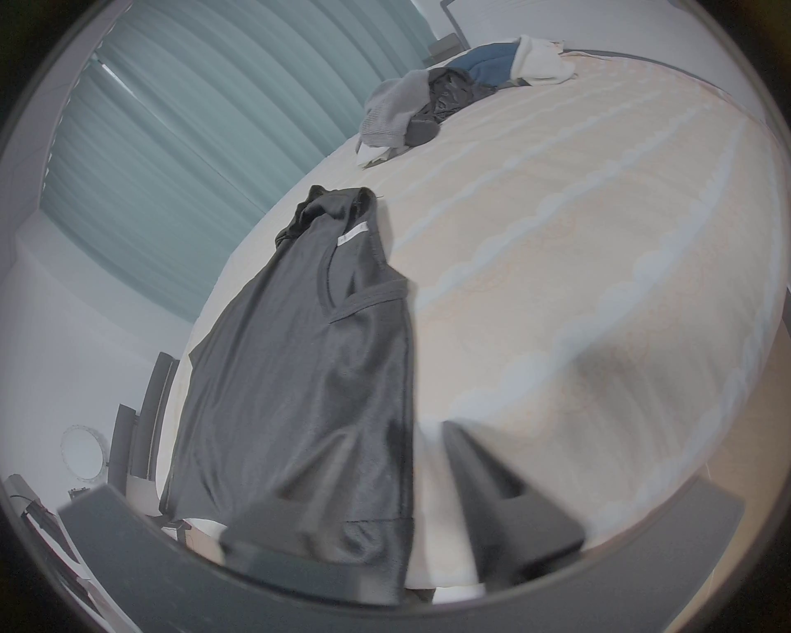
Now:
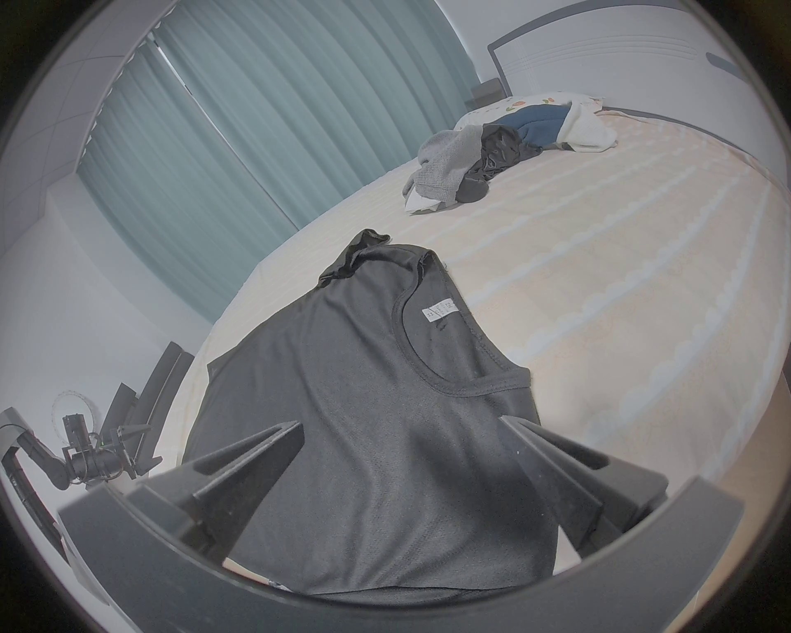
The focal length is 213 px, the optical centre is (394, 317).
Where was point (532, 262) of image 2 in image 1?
[479, 179]
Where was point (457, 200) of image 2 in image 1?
[408, 145]
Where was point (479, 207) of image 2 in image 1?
[429, 146]
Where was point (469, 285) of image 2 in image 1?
[413, 214]
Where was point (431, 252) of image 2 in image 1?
[366, 190]
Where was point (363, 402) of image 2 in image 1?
[308, 351]
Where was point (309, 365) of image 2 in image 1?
[265, 329]
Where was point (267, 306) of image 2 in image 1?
[236, 288]
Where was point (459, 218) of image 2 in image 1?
[409, 159]
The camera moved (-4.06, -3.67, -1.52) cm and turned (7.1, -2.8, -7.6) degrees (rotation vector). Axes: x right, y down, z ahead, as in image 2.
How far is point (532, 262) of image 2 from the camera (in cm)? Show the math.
Match in image 1: (479, 179)
Lens distortion: too large to triangulate
Depth ≈ 19.2 cm
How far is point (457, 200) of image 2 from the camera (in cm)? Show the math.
Match in image 1: (408, 145)
Lens distortion: too large to triangulate
Depth ≈ 35.1 cm
